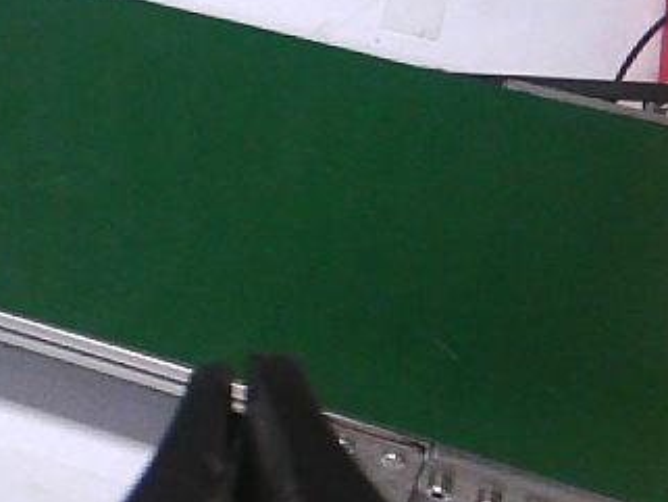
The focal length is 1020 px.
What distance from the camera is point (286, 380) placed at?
10.8 cm

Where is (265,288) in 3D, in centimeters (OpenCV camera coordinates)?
(-2.3, 1.2, 33.8)

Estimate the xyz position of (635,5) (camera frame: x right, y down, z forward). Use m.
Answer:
(0.152, -0.125, 0.529)

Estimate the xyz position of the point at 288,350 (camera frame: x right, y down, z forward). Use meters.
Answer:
(-0.015, 0.031, 0.327)

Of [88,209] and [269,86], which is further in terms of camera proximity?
[269,86]

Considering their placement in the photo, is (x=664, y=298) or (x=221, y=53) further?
(x=221, y=53)

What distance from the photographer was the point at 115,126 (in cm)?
36.7

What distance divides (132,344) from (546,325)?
0.132m

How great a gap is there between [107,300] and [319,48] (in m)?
0.133

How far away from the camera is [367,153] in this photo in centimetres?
37.0

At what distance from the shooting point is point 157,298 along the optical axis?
0.332m

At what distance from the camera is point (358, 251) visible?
0.349 meters

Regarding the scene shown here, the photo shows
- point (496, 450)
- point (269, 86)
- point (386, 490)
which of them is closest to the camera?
point (496, 450)

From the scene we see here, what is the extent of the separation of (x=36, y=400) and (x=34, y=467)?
24mm

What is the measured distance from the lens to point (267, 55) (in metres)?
0.390

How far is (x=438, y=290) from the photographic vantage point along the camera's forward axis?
34.3 centimetres

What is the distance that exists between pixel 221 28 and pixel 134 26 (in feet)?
0.113

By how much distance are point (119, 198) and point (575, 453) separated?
16.7 centimetres

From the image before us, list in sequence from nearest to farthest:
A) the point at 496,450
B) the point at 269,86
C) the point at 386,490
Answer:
the point at 496,450 → the point at 386,490 → the point at 269,86

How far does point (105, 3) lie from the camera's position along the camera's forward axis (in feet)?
1.305

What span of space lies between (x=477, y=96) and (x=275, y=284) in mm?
112

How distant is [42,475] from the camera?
1.203ft
